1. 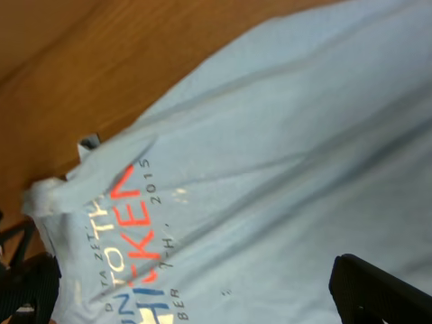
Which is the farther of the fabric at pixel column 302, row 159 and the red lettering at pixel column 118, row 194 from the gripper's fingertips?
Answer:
the red lettering
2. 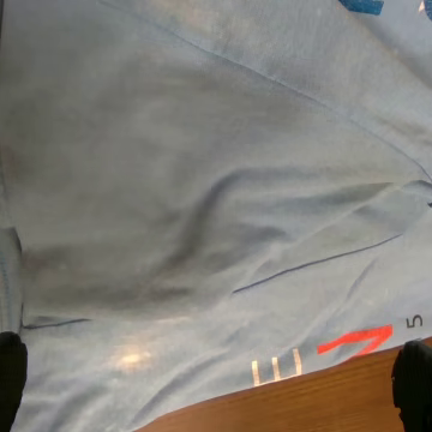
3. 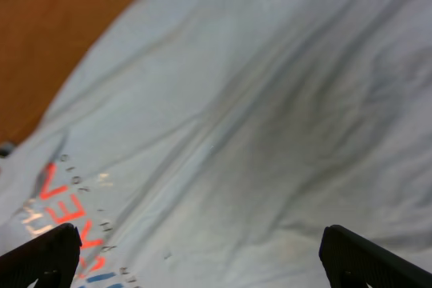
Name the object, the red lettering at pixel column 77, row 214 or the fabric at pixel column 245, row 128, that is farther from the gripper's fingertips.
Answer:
the red lettering
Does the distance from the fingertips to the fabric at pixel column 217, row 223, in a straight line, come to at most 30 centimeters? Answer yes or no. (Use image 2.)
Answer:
yes
